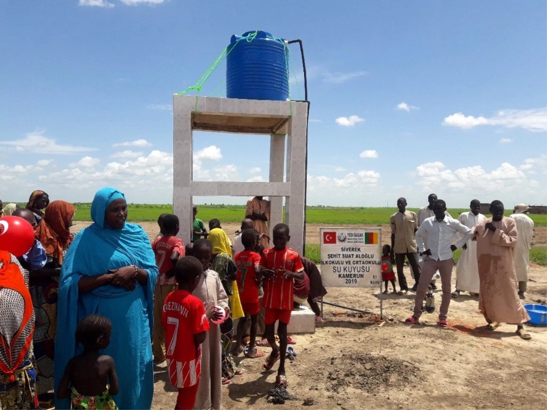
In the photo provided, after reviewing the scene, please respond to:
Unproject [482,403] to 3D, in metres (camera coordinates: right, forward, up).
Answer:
(2.08, 4.11, -1.98)

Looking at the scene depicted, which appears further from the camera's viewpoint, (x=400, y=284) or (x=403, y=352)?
(x=400, y=284)

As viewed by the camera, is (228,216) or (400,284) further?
(228,216)

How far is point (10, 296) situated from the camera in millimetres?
2602

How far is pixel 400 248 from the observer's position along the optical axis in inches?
360

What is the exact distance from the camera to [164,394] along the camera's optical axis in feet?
13.8

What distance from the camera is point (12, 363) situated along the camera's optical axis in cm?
263

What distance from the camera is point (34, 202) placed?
16.7 ft

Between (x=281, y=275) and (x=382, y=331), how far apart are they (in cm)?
278

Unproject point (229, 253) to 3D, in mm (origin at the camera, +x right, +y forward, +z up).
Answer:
(-515, 4898, -580)

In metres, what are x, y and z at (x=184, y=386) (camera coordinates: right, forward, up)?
(-0.67, 3.09, -1.36)

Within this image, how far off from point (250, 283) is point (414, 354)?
7.66 feet

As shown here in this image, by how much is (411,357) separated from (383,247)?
13.4 ft

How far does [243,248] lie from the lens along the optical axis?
5812 millimetres

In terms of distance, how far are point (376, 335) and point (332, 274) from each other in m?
1.36

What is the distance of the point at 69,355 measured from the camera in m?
2.99

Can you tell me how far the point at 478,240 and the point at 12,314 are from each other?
6.49m

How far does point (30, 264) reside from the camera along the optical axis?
10.8 feet

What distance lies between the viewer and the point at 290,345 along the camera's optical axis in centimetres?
551

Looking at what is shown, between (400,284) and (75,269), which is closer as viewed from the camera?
(75,269)

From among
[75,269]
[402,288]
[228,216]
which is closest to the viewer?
[75,269]

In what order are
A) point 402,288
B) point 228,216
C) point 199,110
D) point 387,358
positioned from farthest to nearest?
point 228,216 > point 402,288 > point 199,110 > point 387,358

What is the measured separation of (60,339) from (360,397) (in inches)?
113
